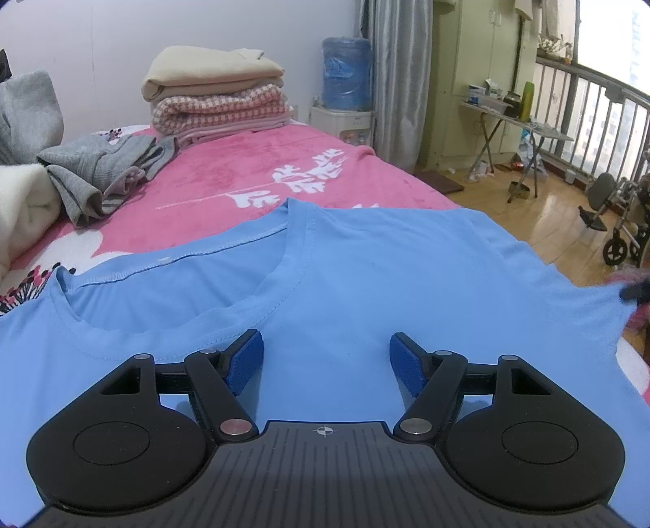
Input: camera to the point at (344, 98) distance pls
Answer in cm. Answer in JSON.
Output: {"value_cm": 126.2}
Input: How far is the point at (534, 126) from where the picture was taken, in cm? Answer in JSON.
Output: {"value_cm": 112.5}
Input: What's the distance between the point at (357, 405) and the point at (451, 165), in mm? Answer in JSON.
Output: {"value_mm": 1775}
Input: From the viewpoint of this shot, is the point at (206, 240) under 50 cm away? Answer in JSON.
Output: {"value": true}
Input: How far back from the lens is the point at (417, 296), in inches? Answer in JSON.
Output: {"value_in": 6.7}
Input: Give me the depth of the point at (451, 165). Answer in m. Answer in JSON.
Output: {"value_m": 1.595}
